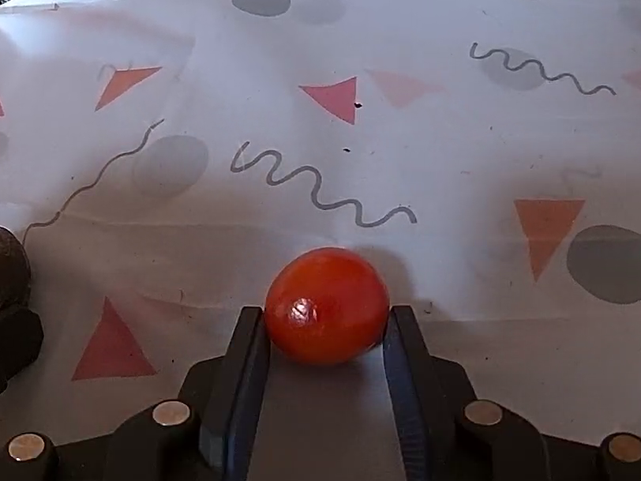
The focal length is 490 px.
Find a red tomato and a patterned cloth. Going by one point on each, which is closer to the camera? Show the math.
Red tomato: at (328, 301), depth ≈ 10.8 cm
Patterned cloth: at (635, 155), depth ≈ 15.3 cm
Comparison: 10.8 < 15.3
Closer: red tomato
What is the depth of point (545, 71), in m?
0.187
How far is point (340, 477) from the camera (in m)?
0.097
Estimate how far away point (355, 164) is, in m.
0.162
